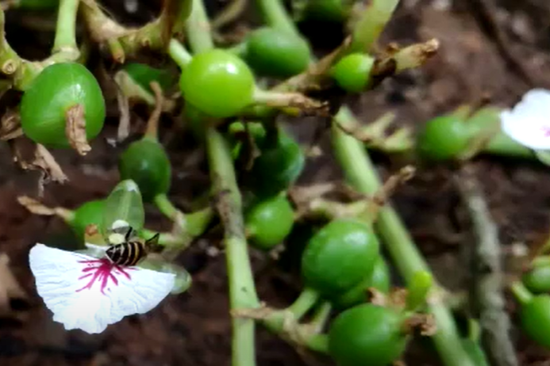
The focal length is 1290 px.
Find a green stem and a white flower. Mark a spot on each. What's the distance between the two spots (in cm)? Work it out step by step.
Green stem: at (410, 262), depth ≈ 22.7 cm
White flower: at (94, 288), depth ≈ 17.5 cm
Offset across the image ≈ 5.5 cm
Depth offset = 22.7 − 17.5 = 5.2 cm
Distance = √(offset across the image² + depth offset²) = √(5.5² + 5.2²) = 7.6 cm
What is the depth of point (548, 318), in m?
0.20
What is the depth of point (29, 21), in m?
0.25
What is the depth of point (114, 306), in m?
0.17
